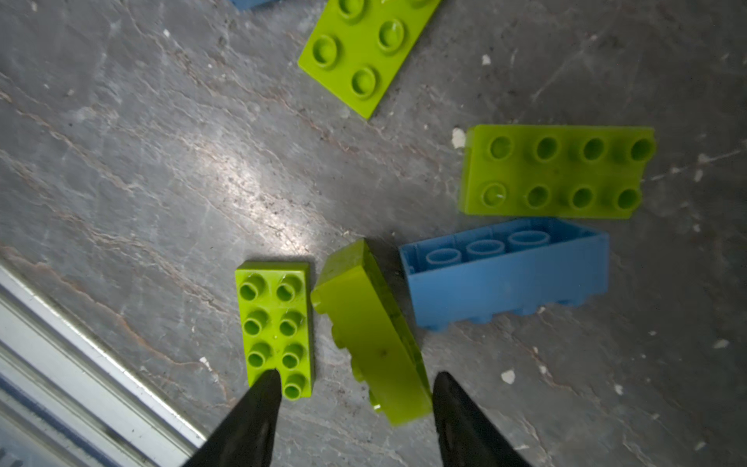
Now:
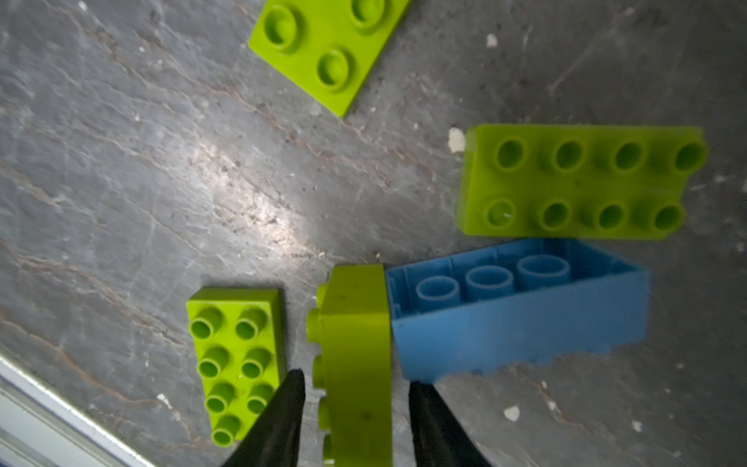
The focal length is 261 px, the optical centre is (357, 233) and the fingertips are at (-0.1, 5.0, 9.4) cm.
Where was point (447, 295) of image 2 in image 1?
[451, 259]
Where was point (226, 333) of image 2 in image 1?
[267, 297]
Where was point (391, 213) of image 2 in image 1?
[405, 198]
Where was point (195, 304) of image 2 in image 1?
[242, 273]
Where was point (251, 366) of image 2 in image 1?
[287, 325]
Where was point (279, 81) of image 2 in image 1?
[317, 91]
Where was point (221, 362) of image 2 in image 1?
[262, 322]
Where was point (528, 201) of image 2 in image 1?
[515, 185]
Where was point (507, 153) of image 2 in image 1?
[499, 147]
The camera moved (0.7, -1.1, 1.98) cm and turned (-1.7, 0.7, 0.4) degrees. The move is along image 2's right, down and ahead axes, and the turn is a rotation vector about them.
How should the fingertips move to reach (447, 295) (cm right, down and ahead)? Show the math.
In image 1: (451, 259)
Lens distortion: small
Without the rotation = (451, 259) rotated by (1.7, -0.7, -0.4) degrees = (447, 250)
Disparity in y = 250 - 295 = -45 px
Pixels from centre = 250 - 233 = 17 px
Depth = (focal length * move down - pixels from centre * move ahead) / disparity = (261 * (-1.1) - 17 * 1.98) / (-45) = (-287.1 - 33.66) / (-45) = -320.76 / (-45) = 7.1 cm
Right of the camera = (x - centre x) * depth / focal length = (447 - 357) * 7.1 / 261 = 2.4 cm
Down from the camera = (y - centre y) * depth / focal length = (295 - 233) * 7.1 / 261 = 1.7 cm
From the fingertips = (right, down, depth) - fingertips = (2.4, 1.7, 7.1) - (-0.1, 5.0, 9.4) = (2.5, -3.3, -2.3) cm
Between the fingers? no
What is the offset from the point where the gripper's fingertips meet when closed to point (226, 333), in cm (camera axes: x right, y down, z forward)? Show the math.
In image 1: (267, 297)
Lens distortion: small
Without the rotation = (267, 297) rotated by (1.7, -0.7, -0.4) degrees = (264, 290)
Disparity in y = 290 - 333 = -43 px
Pixels from centre = 290 - 233 = 57 px
Depth = (focal length * move down - pixels from centre * move ahead) / disparity = (261 * (-1.1) - 57 * 1.98) / (-43) = (-287.1 - 112.86) / (-43) = -399.96 / (-43) = 9.3 cm
Right of the camera ~ -4.6 cm
Down from the camera ~ 3.3 cm
From the fingertips = (right, down, depth) - fingertips = (-4.6, 3.3, 9.3) - (-0.1, 5.0, 9.4) = (-4.5, -1.7, -0.1) cm
Between the fingers? maybe
